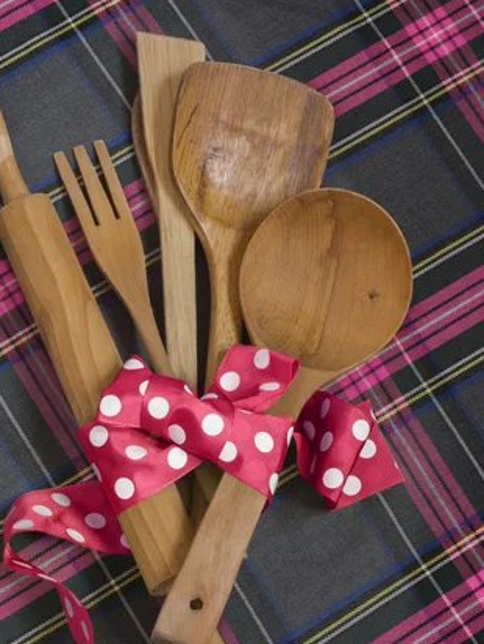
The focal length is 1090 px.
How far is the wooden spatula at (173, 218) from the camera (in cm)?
70.5
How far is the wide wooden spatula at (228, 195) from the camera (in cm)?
69.5
